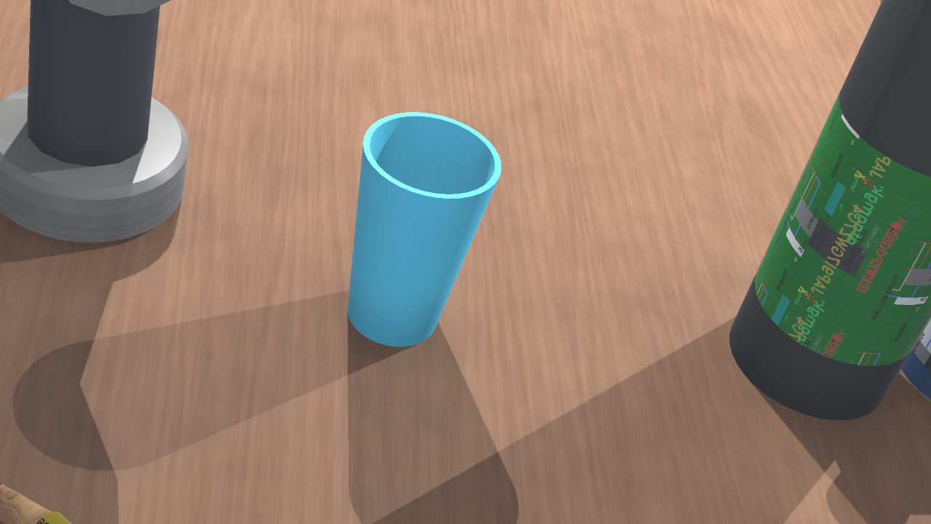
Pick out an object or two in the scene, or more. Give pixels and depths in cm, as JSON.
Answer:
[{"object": "cup", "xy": [415, 223], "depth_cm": 64.2}]

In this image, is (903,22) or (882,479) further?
(882,479)

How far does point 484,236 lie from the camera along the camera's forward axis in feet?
2.572

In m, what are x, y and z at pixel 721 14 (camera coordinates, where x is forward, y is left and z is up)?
(1.046, -0.188, 0.182)

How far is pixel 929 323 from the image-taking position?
753mm

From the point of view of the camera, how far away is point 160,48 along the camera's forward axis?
0.854 m

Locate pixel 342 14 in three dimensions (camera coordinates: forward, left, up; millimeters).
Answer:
(930, 80, 162)

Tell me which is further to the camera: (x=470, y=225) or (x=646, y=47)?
(x=646, y=47)

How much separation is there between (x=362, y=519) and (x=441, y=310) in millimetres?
127

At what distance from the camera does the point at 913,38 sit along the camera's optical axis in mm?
611

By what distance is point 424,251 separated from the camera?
655 mm

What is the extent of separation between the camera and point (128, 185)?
0.696 meters

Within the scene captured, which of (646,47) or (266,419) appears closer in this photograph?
(266,419)

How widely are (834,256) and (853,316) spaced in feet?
0.109

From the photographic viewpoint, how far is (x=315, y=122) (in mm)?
831

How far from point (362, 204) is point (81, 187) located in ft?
0.463

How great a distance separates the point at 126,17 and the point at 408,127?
0.458ft

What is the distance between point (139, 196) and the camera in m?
0.700
